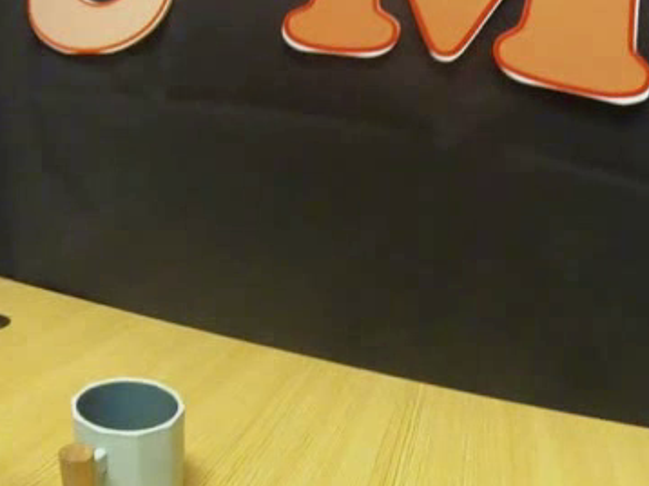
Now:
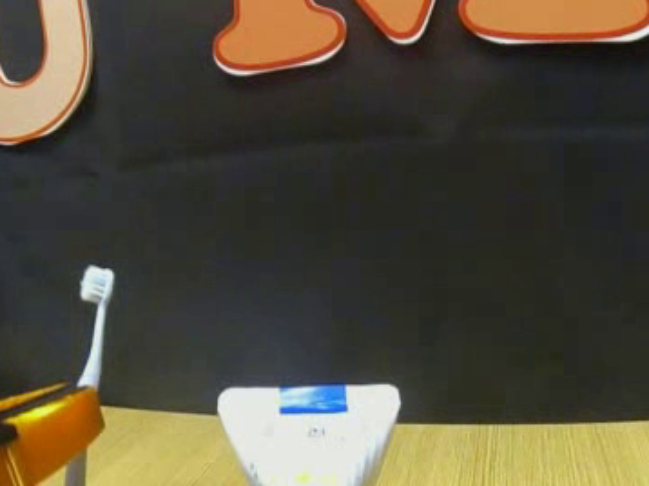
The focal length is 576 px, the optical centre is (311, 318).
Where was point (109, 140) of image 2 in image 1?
[164, 72]
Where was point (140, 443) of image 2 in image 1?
[119, 336]
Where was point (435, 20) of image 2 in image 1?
[473, 48]
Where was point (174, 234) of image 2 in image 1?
[198, 166]
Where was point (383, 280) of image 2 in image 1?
[364, 243]
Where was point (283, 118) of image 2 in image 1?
[323, 94]
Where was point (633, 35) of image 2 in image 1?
[625, 99]
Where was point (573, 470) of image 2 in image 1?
[480, 433]
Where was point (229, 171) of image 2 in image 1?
[262, 125]
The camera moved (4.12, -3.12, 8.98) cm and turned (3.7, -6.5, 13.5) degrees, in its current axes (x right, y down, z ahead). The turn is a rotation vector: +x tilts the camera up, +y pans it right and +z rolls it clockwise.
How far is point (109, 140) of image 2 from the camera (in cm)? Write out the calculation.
Match in image 1: (164, 72)
Lens distortion: too large to triangulate
Depth ≈ 53.9 cm
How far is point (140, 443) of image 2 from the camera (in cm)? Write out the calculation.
Match in image 1: (119, 336)
Lens distortion: too large to triangulate
Depth ≈ 60.7 cm
